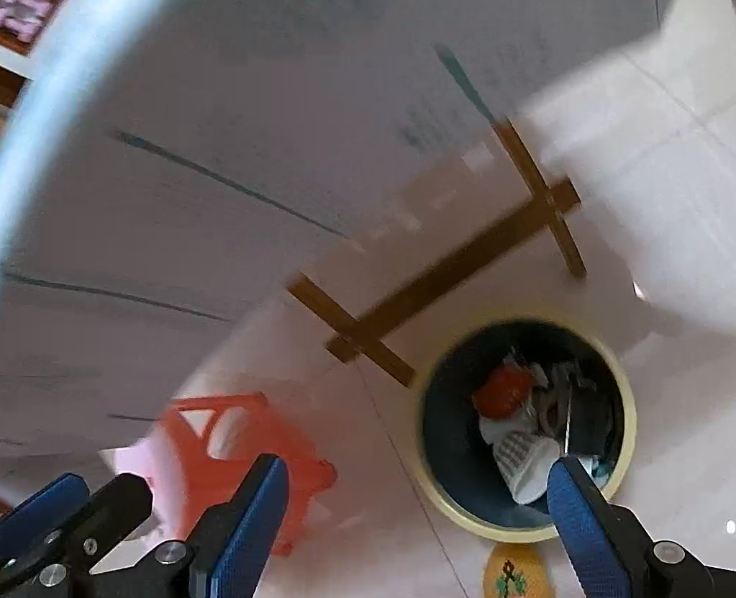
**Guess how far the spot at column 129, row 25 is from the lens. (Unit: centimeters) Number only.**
10.6

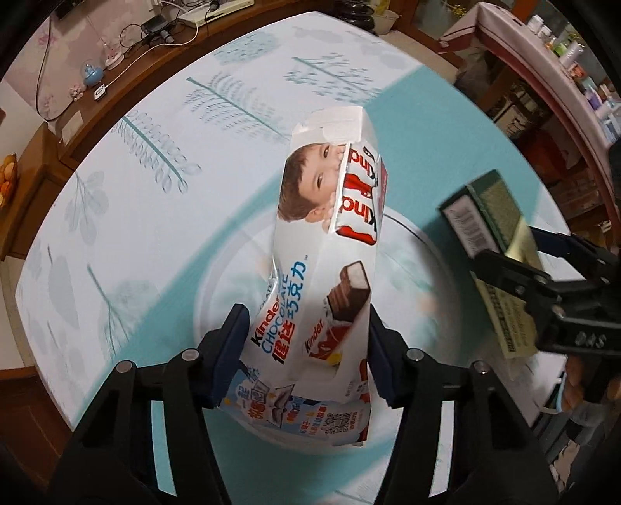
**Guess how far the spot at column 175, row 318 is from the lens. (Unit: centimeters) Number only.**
15.3

